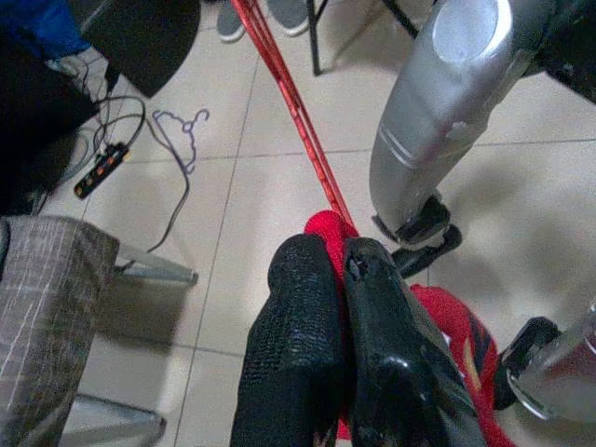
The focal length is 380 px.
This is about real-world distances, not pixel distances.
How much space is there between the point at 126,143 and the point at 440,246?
1.072 m

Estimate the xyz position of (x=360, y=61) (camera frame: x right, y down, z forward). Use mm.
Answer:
(177, -480, 1090)

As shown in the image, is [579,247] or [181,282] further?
[181,282]

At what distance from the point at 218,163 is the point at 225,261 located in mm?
315

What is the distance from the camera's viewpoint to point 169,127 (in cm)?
125.7

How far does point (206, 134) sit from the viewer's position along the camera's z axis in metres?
1.196

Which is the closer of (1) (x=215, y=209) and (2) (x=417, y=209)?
(2) (x=417, y=209)

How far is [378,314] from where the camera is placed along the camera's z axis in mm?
61

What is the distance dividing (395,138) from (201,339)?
769 millimetres

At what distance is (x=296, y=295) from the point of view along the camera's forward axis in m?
0.065

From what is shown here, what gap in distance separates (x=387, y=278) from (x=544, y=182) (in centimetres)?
91.6

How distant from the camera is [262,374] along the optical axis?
5.7cm

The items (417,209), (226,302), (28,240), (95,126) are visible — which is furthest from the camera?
(95,126)

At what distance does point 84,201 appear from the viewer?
125.5 centimetres

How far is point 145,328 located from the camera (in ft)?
3.313

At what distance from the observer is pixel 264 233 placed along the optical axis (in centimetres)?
100.7

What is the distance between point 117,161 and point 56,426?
0.858m

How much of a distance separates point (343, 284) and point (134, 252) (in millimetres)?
839

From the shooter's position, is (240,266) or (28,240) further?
(240,266)

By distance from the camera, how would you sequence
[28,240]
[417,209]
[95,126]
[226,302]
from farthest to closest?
[95,126] > [226,302] > [28,240] > [417,209]

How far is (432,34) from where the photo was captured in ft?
0.975

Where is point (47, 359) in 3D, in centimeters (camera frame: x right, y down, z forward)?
(-42.6, 22.4, 63.4)

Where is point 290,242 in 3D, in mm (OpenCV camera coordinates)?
(-2, 3, 82)
